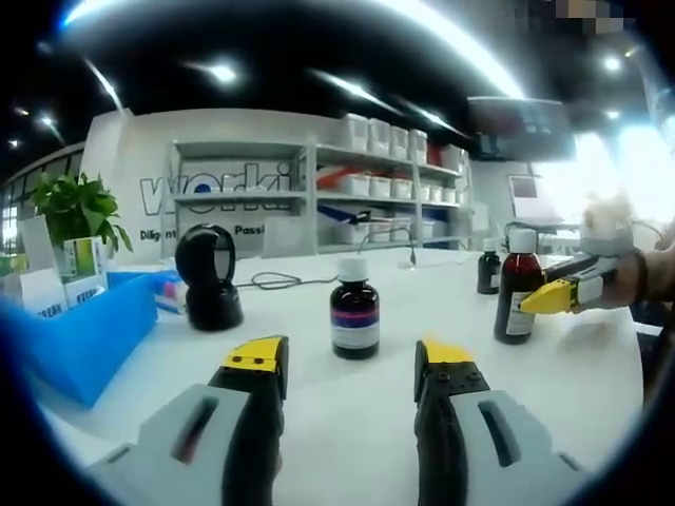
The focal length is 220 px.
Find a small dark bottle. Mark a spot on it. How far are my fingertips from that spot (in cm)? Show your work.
Where the fingertips would meet: at (339, 334), depth ~ 12.4 cm
Small dark bottle: at (355, 313), depth ~ 19.0 cm
Forward = object depth - fingertip depth = 19.0 - 12.4 = 6.6 cm
Right of the fingertips ~ 1.3 cm
Down from the fingertips ~ 0.6 cm
Straight-line distance = sqrt(forward**2 + right**2 + down**2) = sqrt(6.6**2 + 1.3**2 + 0.6**2) = 6.8 cm
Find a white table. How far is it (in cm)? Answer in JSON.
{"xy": [359, 422], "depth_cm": 11.2}
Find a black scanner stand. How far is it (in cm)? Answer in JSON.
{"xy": [207, 279], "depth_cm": 23.7}
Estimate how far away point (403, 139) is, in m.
2.572
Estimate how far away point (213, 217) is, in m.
2.287
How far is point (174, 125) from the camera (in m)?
1.857
